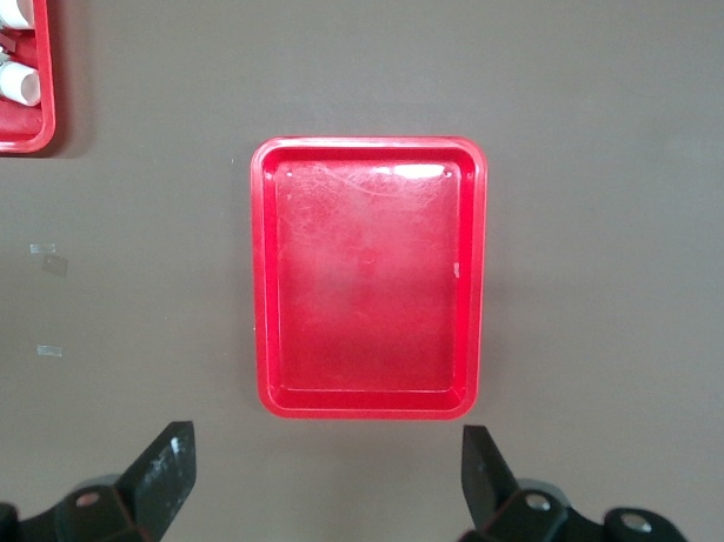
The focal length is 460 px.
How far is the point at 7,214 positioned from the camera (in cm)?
55.6

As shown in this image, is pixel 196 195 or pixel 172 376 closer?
pixel 196 195

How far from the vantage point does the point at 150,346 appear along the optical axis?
1.897ft

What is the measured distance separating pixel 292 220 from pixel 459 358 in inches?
10.42

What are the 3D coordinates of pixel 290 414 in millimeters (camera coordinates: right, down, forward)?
(-87, 175, 556)

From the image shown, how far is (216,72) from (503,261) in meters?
0.406

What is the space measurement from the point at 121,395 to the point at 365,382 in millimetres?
317

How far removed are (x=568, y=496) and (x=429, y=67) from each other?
22.51 inches

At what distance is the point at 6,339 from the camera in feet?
1.905

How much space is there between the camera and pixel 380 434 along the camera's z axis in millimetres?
589

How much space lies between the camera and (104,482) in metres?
0.608

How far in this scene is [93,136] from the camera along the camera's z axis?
1.771 feet

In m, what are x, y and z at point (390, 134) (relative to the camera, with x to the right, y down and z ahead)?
(0.033, -0.160, 0.532)

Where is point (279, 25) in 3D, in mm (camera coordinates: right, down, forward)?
(-94, -281, 516)

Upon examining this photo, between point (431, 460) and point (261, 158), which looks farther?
point (431, 460)

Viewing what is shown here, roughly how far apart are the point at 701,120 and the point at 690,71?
0.057 meters

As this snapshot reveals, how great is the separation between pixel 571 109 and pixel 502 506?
52.4 centimetres

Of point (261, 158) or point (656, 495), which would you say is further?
point (656, 495)

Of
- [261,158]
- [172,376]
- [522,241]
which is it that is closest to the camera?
[261,158]

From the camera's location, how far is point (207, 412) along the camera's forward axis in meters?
0.590

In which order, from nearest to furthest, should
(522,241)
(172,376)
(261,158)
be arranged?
(261,158) → (522,241) → (172,376)

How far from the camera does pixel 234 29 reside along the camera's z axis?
0.518m

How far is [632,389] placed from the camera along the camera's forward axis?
1.878ft
